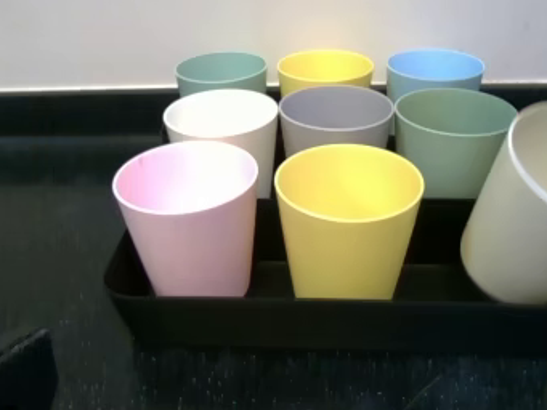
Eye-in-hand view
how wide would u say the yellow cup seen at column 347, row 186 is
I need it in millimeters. Around 63mm
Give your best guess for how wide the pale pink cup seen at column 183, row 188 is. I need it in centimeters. Around 6.6cm
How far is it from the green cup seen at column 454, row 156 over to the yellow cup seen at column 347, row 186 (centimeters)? Around 7.1cm
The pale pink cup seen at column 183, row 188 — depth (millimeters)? Around 298mm
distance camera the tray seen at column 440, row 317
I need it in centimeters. Around 25.6cm
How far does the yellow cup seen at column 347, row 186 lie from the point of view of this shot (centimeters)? Around 30.1cm
